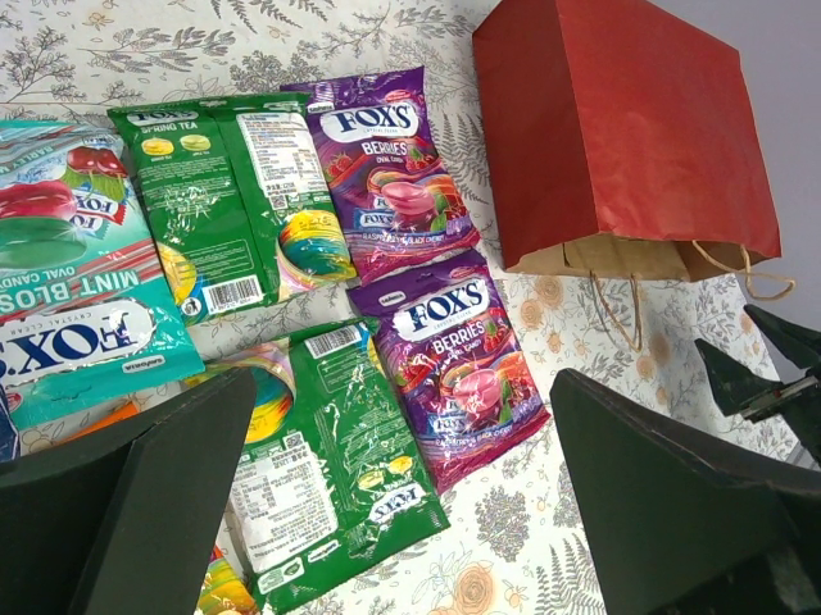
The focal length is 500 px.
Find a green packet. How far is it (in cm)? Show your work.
Location: (335, 493)
Edges: (272, 342), (356, 573)
Size in the image = sqrt((356 - 272)^2 + (573 - 342)^2) = 246 px
Real size ≈ 16.5 cm
Distance = focal length * real size / size in the image = 500 * 16.5 / 246 = 33.5 cm
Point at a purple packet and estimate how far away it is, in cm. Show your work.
Location: (452, 352)
Edges: (413, 270), (498, 455)
Size in the image = sqrt((498 - 413)^2 + (455 - 270)^2) = 204 px
Real size ≈ 17.2 cm
Distance = focal length * real size / size in the image = 500 * 17.2 / 204 = 42.2 cm
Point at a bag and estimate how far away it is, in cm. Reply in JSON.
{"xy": [629, 127], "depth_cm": 44.2}
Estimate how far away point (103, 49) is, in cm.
33.8
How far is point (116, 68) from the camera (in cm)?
33.9
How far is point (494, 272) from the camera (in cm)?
48.0
